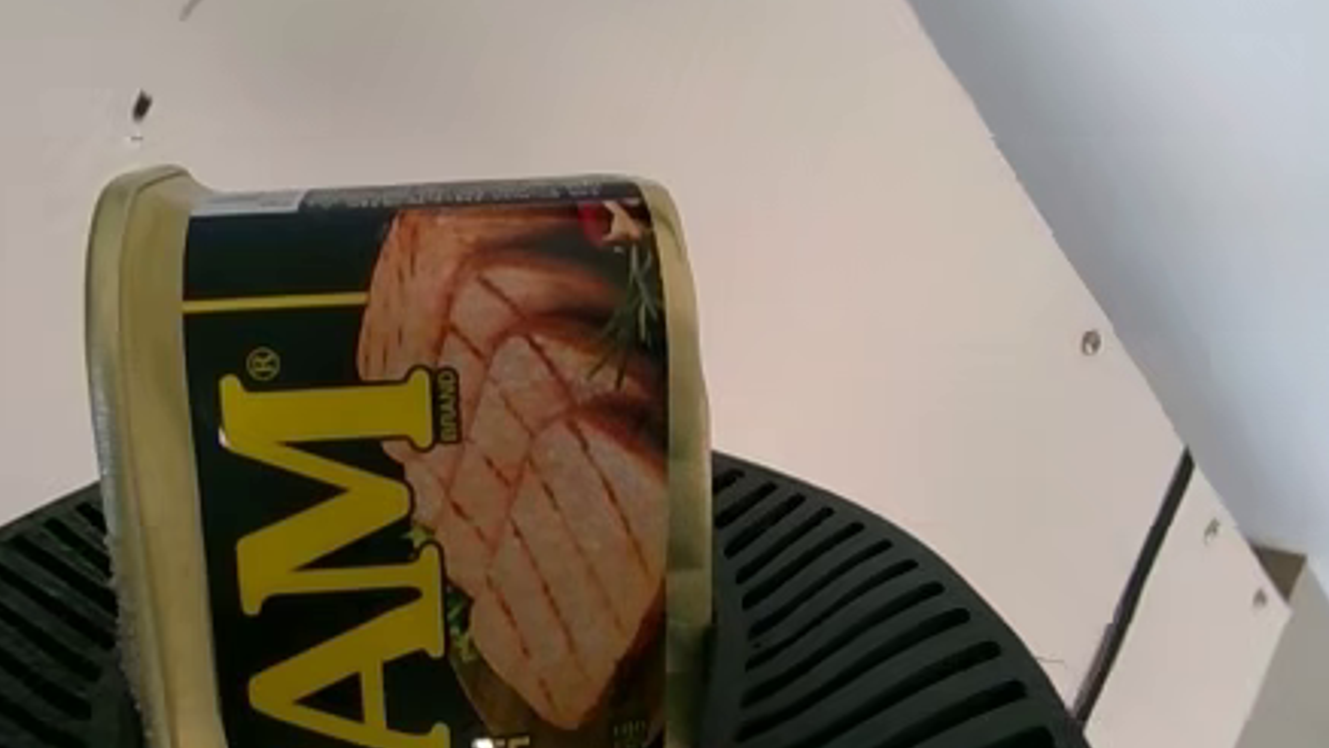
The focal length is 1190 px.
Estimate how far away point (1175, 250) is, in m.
0.636
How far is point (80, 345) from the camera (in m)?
0.296
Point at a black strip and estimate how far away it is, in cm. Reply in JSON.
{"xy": [1181, 475], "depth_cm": 75.6}
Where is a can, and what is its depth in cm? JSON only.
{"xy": [402, 454], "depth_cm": 9.5}
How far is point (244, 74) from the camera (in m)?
0.306
